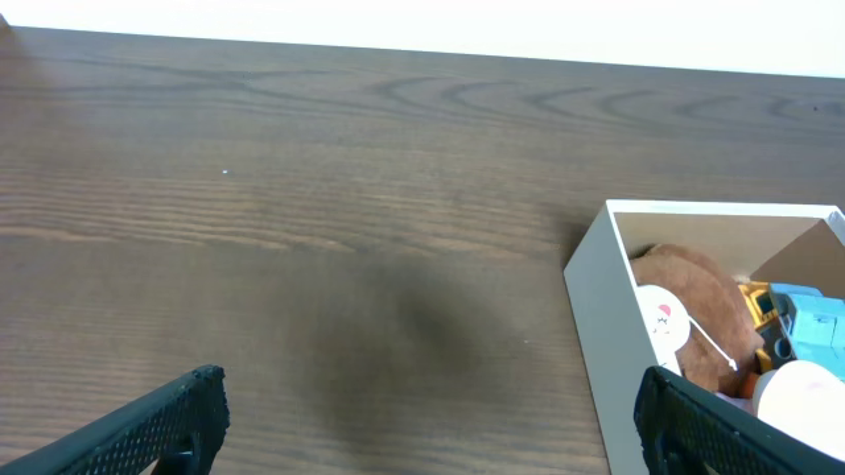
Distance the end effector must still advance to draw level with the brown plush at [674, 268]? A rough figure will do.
19 cm
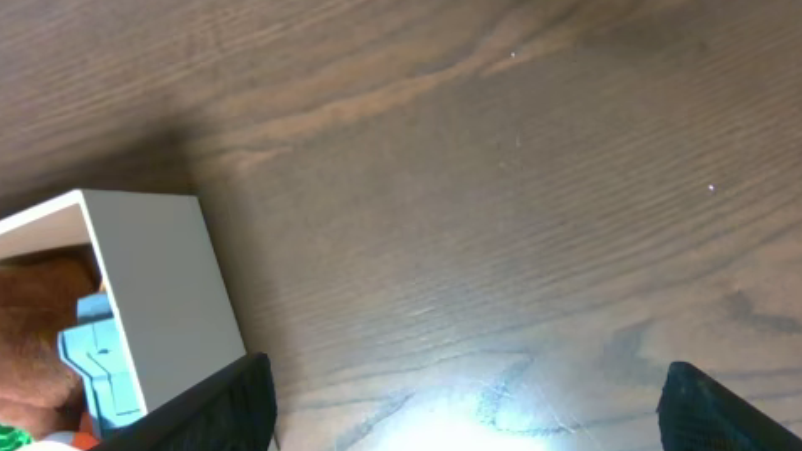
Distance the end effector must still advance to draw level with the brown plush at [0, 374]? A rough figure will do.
16 cm
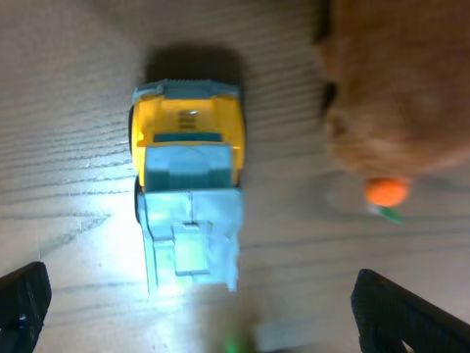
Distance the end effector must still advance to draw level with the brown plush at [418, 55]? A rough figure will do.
6 cm
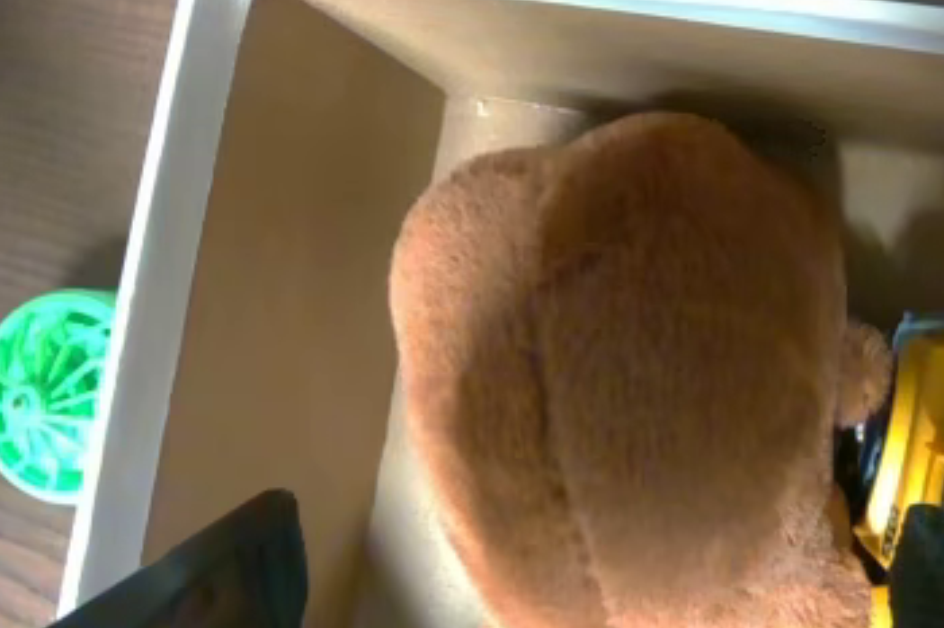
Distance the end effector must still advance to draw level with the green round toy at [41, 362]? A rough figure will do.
10 cm
